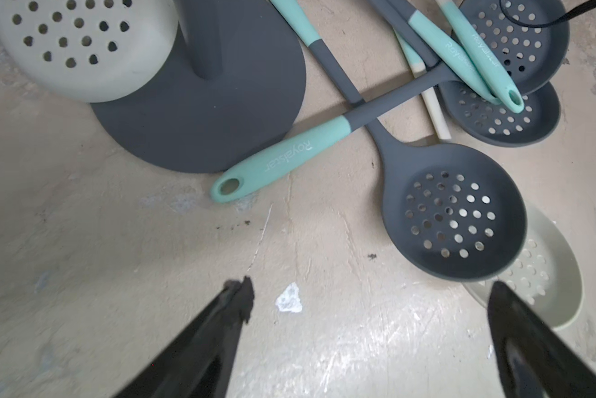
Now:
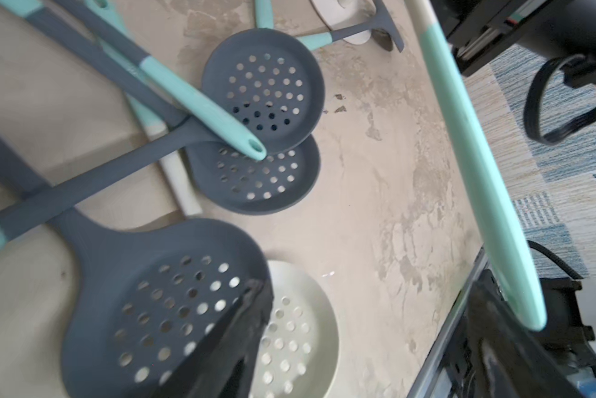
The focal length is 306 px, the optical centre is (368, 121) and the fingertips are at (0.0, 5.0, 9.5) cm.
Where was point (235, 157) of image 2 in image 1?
[473, 97]
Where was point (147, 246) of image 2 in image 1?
[419, 157]
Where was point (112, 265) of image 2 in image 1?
[399, 165]
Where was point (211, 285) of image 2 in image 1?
[467, 197]
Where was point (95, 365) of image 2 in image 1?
[398, 228]
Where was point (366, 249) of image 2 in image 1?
[589, 210]
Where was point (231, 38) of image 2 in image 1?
out of view
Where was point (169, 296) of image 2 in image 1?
[436, 197]
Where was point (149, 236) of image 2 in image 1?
[420, 149]
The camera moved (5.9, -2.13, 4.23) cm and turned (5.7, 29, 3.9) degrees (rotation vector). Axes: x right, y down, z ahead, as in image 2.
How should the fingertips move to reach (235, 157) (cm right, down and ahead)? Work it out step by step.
Match in image 1: (473, 97)
Lens distortion: small
Corrected for the turn = (473, 97) rotated by (-5.7, -29, -3.9) degrees = (313, 127)
Shift in x = 313 - 235 = 78 px
Pixels from centre = 313 - 368 = -55 px
Depth = (focal length * move right - pixels from centre * move ahead) / shift = (306 * 5.9 - (-55) * 4.23) / 78 = (1805.4 - (-232.65)) / 78 = 2038.05 / 78 = 26.1 cm
Right of the camera: about -11.3 cm
Down from the camera: about 2.9 cm
Offset = (right, down, depth) - fingertips = (-11.3, 2.9, 26.1) - (0.0, 5.0, 9.5) = (-11.3, -2.1, 16.6) cm
If I closed now, would that point be between the fingertips? no
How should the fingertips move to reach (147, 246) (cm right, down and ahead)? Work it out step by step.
Match in image 1: (419, 157)
Lens distortion: small
Corrected for the turn = (419, 157) rotated by (-5.7, -29, -3.9) degrees = (263, 193)
Shift in x = 263 - 147 = 116 px
Pixels from centre = 263 - 368 = -105 px
Depth = (focal length * move right - pixels from centre * move ahead) / shift = (306 * 5.9 - (-105) * 4.23) / 116 = (1805.4 - (-444.15)) / 116 = 2249.55 / 116 = 19.4 cm
Right of the camera: about -14.0 cm
Down from the camera: about 7.5 cm
Offset = (right, down, depth) - fingertips = (-14.0, 7.5, 19.4) - (0.0, 5.0, 9.5) = (-14.0, 2.5, 9.9) cm
If I closed now, would that point be between the fingertips? no
